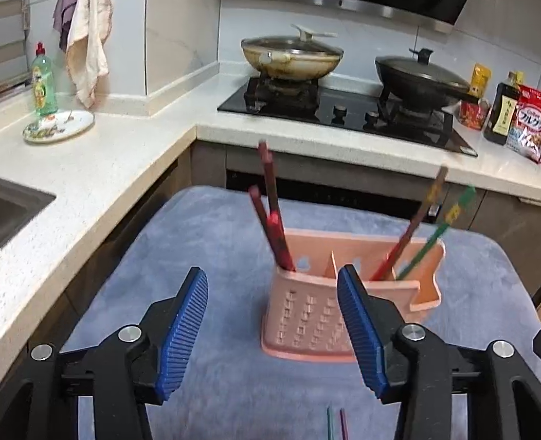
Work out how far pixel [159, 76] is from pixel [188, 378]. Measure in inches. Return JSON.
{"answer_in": 29.3}
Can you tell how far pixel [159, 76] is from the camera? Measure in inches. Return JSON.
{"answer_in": 29.8}
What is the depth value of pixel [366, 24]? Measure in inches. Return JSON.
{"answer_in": 39.4}
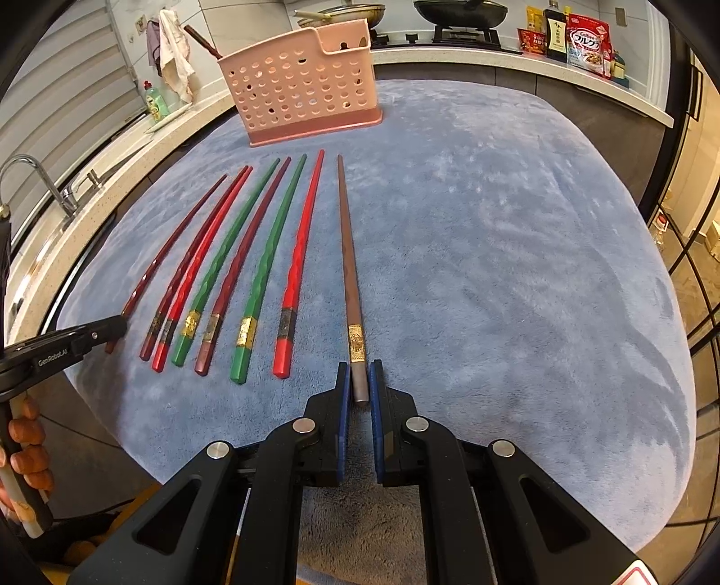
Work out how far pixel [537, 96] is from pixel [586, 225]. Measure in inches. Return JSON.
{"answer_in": 26.8}
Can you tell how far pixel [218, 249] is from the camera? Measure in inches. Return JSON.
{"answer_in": 8.1}
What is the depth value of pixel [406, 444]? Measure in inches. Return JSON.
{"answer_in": 2.8}
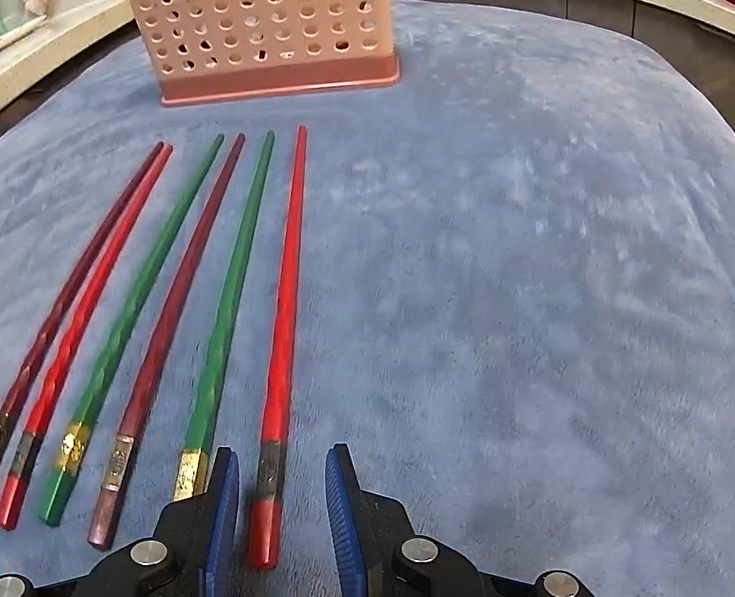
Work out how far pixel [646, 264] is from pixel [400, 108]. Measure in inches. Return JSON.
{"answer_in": 7.0}
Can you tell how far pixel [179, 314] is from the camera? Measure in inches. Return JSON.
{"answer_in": 7.1}
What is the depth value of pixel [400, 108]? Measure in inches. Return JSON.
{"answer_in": 11.3}
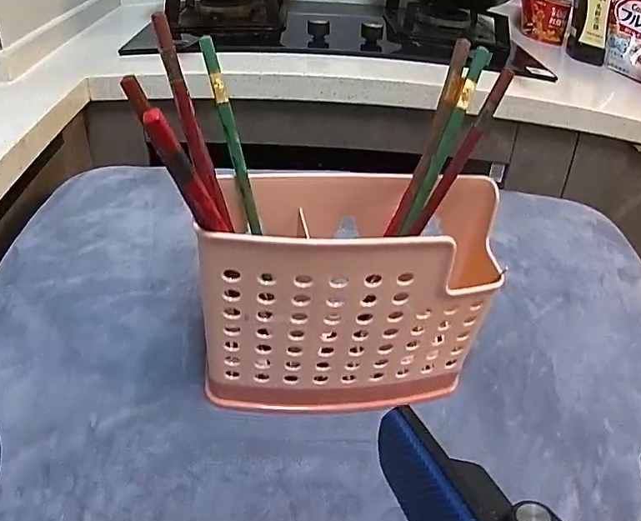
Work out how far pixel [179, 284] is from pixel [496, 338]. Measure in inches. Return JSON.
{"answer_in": 10.8}
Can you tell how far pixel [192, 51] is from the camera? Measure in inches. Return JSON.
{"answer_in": 30.2}
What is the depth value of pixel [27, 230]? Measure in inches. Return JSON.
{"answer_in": 18.4}
